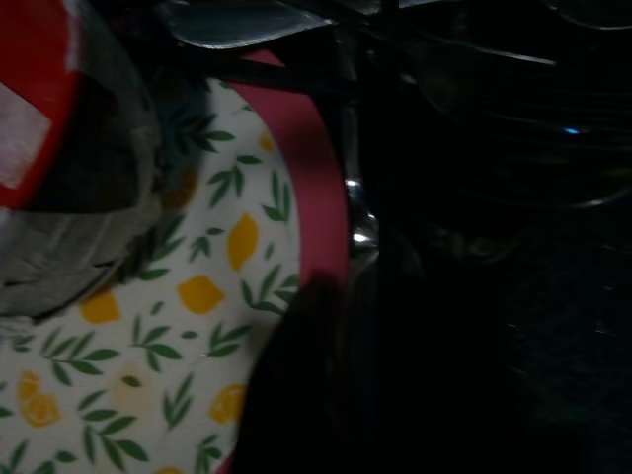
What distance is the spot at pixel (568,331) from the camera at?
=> Roughly 11.1cm
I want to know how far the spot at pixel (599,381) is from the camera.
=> Roughly 10.7cm
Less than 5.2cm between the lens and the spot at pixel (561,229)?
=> No
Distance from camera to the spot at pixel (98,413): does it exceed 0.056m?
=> Yes
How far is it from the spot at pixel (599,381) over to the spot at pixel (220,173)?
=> Roughly 12.4cm
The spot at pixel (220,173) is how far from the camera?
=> Roughly 12.5cm
